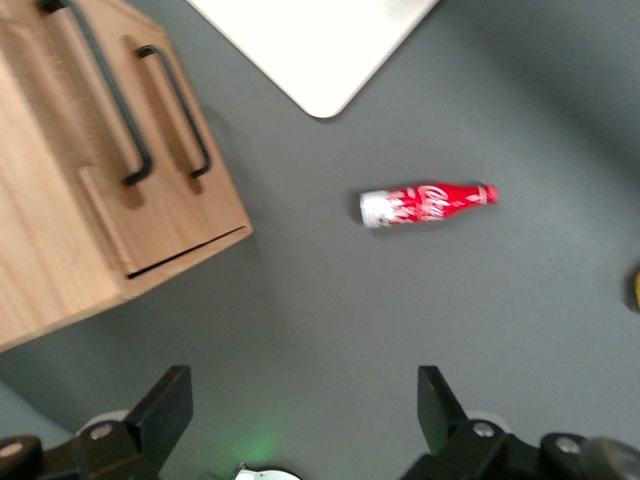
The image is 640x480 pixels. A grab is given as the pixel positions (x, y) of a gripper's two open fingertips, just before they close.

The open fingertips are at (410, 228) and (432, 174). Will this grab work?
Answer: Yes

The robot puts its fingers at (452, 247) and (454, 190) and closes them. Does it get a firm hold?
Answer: No

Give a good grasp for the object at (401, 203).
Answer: [[424, 177], [429, 224]]

